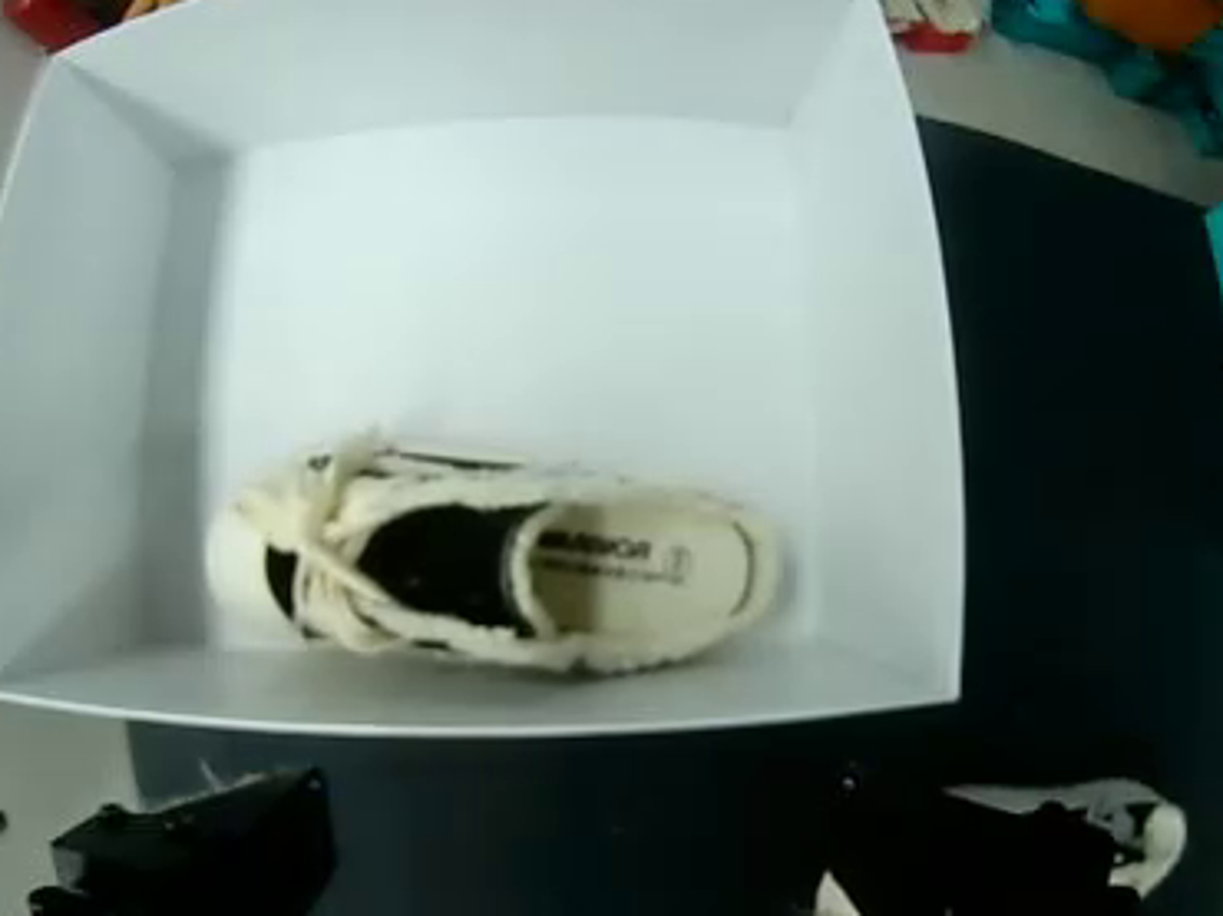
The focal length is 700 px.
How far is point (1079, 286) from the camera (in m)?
0.344
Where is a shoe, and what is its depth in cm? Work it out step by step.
Location: (371, 550)
Edges: (479, 664), (506, 464)
Span in pixels = √((506 - 479)² + (664 - 464)²) = 202 px
True span ≈ 7.6 cm
Depth = focal length × true span / span in pixels = 700 × 7.6 / 202 = 26.3 cm
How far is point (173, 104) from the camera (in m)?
0.276
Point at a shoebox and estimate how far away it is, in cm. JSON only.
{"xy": [576, 203], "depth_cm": 34.1}
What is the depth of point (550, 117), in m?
0.340
